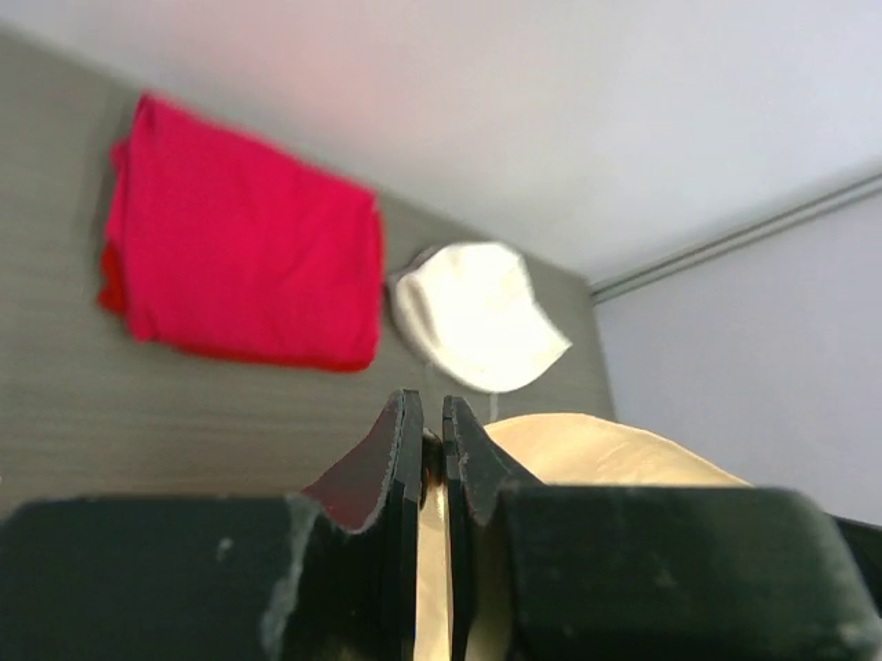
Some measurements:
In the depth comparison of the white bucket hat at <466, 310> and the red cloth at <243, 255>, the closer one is the red cloth.
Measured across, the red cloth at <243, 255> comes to 27.0 cm.
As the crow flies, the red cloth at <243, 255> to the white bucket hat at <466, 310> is 30.6 cm.
